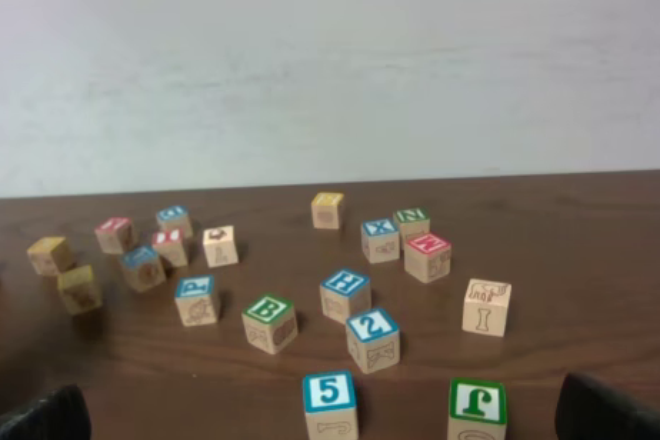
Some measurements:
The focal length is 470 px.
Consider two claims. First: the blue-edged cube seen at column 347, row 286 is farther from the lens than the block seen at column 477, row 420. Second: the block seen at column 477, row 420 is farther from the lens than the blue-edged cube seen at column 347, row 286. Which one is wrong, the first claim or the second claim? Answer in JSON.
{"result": "the second claim"}
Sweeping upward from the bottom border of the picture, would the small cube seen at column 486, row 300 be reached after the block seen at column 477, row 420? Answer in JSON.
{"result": "yes"}
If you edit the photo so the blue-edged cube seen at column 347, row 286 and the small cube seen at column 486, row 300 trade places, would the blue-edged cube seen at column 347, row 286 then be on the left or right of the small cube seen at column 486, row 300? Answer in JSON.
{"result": "right"}
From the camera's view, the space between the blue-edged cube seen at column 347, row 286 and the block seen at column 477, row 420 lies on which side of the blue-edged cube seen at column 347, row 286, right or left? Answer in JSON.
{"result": "right"}
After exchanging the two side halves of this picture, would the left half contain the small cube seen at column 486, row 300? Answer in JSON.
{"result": "yes"}
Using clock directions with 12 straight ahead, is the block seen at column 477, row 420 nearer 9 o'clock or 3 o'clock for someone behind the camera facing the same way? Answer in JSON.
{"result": "3 o'clock"}
